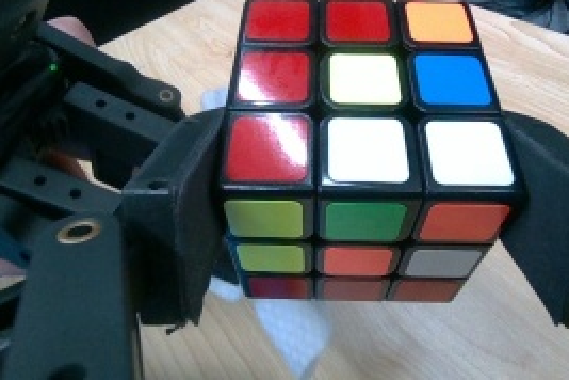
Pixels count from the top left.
From where the picture was taken, the scrambled puzzle cube is about 7.2 cm away.
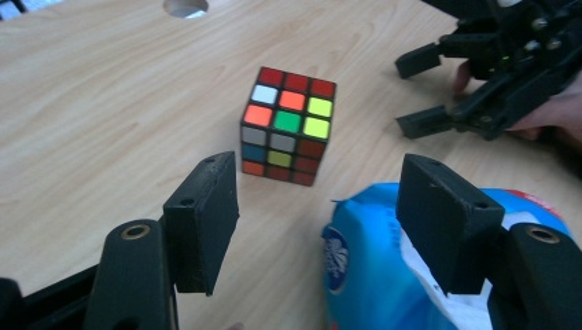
From where the picture was taken, the scrambled puzzle cube is about 18.4 cm away.
